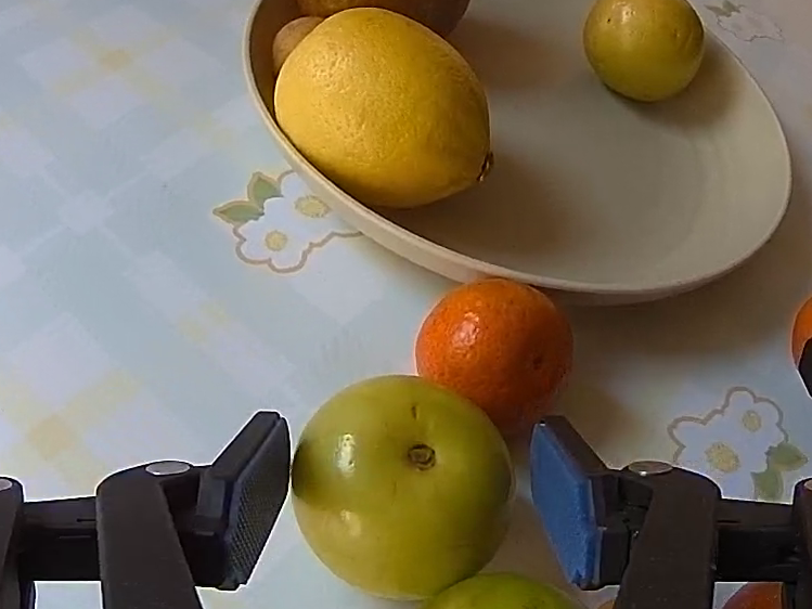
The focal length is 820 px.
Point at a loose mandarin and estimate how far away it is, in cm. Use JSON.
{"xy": [495, 351], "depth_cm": 18.5}
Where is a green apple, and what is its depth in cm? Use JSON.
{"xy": [403, 483], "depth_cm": 15.1}
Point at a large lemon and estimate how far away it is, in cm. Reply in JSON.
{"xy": [383, 103], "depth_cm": 21.1}
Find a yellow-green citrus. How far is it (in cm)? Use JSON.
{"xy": [645, 40], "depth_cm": 28.3}
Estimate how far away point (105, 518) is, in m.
0.087
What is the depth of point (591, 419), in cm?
21.5
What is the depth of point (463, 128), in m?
0.217
